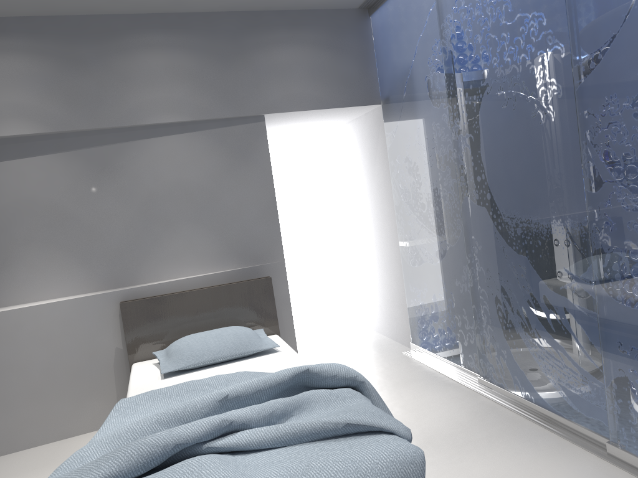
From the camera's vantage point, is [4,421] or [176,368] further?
[4,421]

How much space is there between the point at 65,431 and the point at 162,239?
1.41 meters

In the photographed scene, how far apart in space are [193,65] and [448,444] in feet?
9.71

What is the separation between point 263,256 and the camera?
163 inches

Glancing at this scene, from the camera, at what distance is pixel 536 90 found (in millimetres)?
2606

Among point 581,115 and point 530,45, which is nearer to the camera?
point 581,115

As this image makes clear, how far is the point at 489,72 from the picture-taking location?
293 centimetres

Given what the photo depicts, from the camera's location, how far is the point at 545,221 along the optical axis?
268cm

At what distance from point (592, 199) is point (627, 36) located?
2.14 ft

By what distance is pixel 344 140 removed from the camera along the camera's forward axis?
17.5ft

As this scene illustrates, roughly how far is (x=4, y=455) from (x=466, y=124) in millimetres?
3495

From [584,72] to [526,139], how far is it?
50 cm

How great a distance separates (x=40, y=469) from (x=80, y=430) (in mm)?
460

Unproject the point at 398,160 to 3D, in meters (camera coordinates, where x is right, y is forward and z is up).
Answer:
(0.60, 4.20, 0.59)

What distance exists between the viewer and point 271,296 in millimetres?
3932

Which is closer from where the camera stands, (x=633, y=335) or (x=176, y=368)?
(x=633, y=335)

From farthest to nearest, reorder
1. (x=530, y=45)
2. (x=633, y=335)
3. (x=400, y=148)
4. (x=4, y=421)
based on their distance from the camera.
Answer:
1. (x=400, y=148)
2. (x=4, y=421)
3. (x=530, y=45)
4. (x=633, y=335)

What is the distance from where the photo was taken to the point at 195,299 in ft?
12.4

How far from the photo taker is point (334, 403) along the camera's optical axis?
2.31m

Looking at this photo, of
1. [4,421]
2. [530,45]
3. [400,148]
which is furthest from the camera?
[400,148]

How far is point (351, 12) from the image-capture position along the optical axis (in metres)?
4.27

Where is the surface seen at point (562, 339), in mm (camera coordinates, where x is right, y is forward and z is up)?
(1189, 2693, -490)

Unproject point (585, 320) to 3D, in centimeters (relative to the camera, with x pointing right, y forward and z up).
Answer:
(122, 252, -37)
